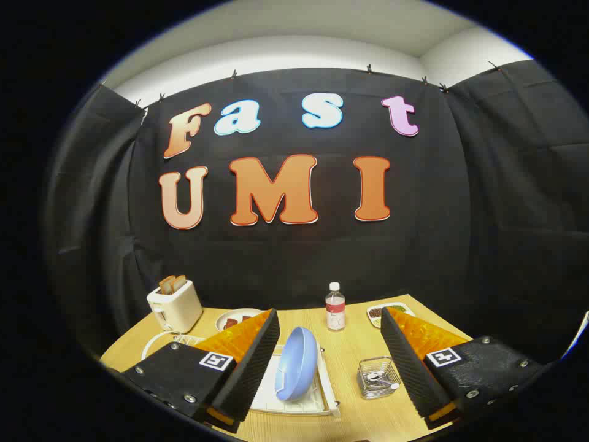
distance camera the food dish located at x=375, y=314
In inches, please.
21.8 inches.
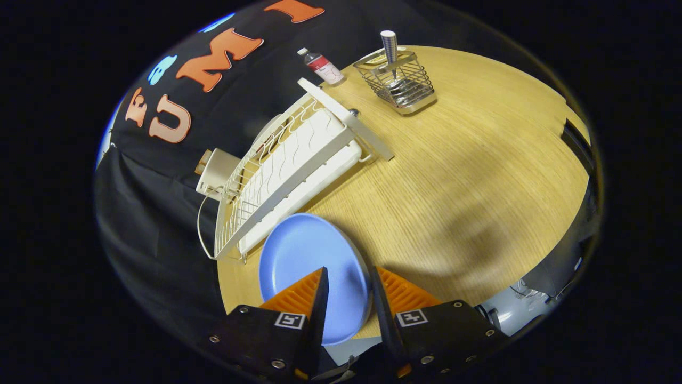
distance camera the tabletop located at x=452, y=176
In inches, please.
5.8 inches.
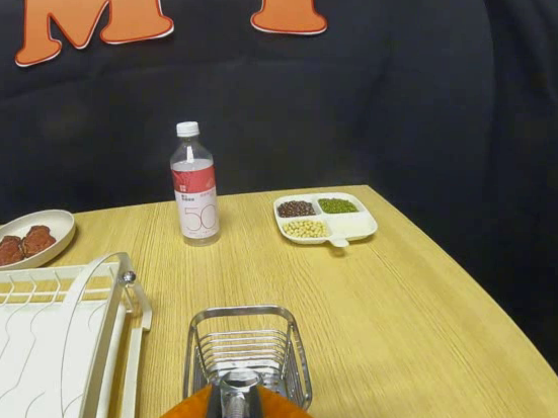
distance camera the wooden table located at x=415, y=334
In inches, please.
11.5 inches.
